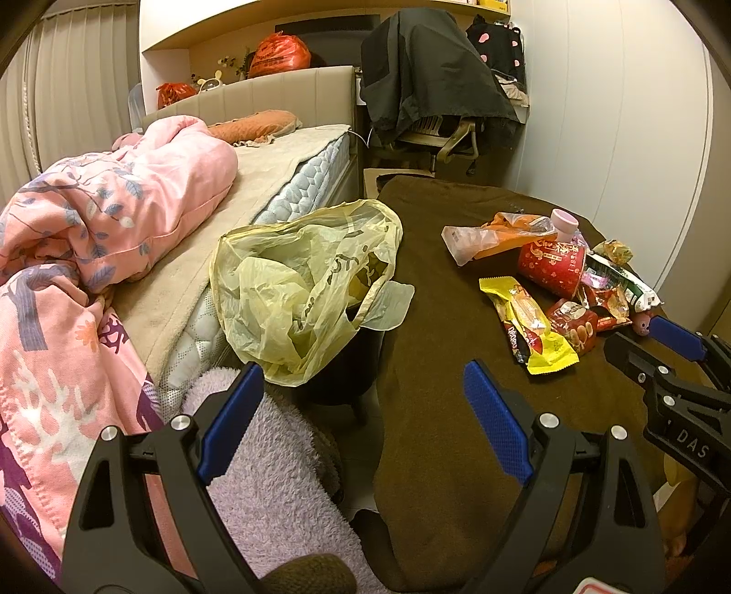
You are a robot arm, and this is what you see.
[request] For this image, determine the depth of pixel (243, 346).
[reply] Maybe 28.5 centimeters.
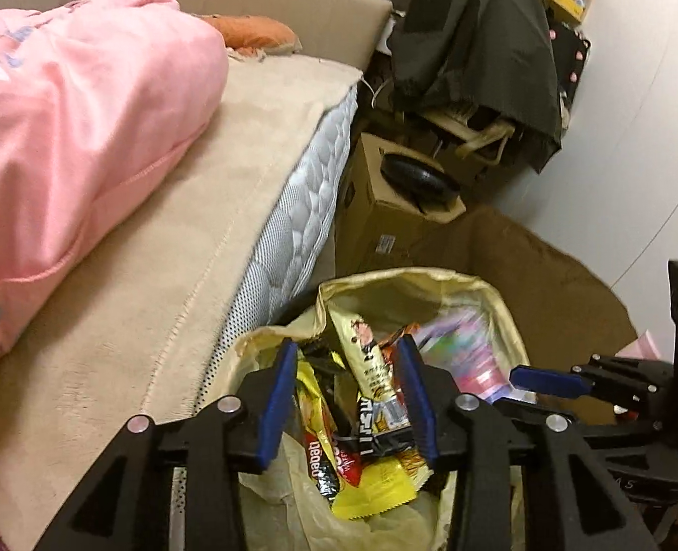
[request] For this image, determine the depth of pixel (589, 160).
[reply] Maybe 86.2 centimeters.
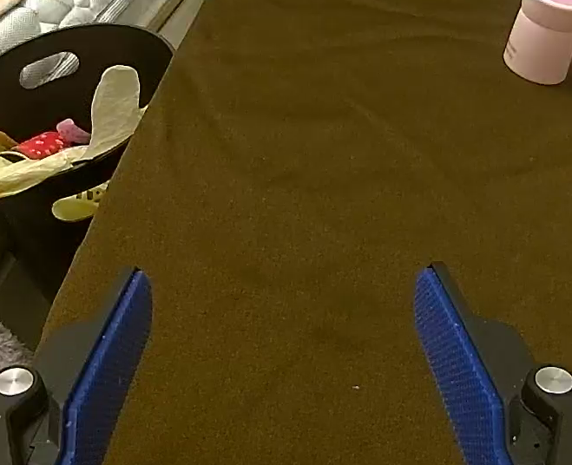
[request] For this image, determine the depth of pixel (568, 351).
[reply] Maybe 22.2 centimeters.
